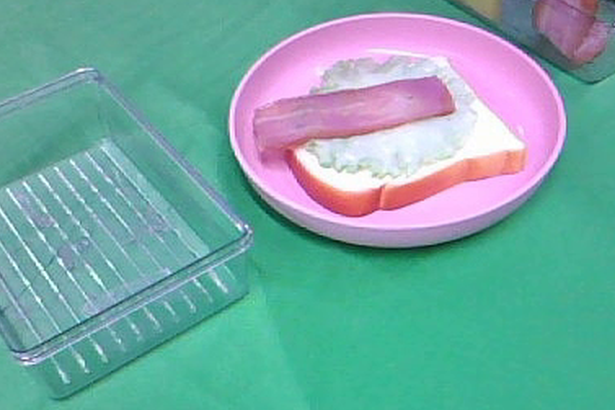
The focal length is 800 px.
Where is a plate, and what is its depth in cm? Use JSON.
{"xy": [513, 84], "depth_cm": 54.2}
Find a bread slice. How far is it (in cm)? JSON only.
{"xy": [490, 152], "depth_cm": 49.5}
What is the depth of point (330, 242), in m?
0.48
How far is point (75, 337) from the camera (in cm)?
39.2
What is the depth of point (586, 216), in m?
0.49
